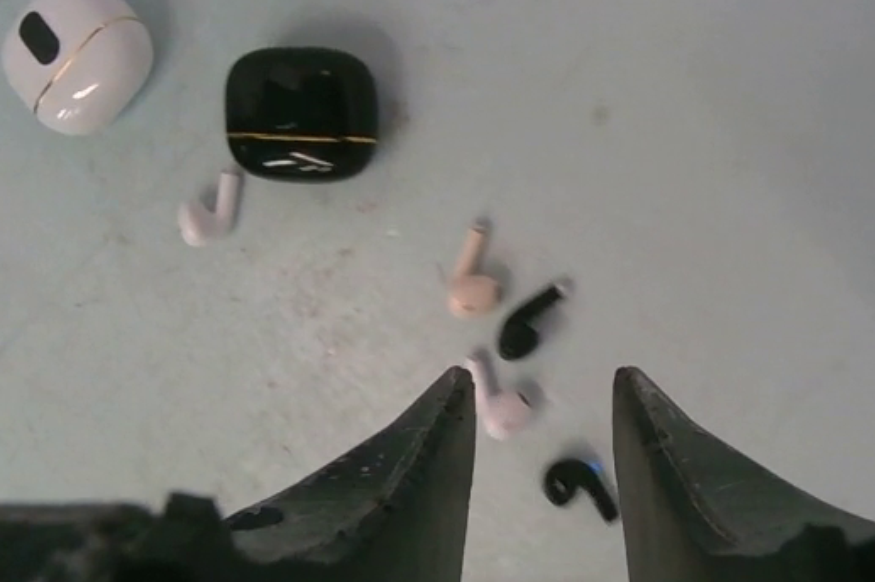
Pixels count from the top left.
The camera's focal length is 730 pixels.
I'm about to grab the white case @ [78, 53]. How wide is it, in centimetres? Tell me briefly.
5.1cm
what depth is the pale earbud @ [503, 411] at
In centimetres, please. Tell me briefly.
Maybe 25.2cm.
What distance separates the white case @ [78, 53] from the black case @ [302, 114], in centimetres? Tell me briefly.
Approximately 8.7cm.
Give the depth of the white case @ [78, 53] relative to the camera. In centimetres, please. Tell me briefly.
Maybe 24.8cm.
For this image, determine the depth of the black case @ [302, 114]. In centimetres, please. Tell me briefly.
About 23.5cm from the camera.
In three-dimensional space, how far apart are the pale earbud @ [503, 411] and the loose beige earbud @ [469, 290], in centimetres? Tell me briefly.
The distance is about 4.4cm.
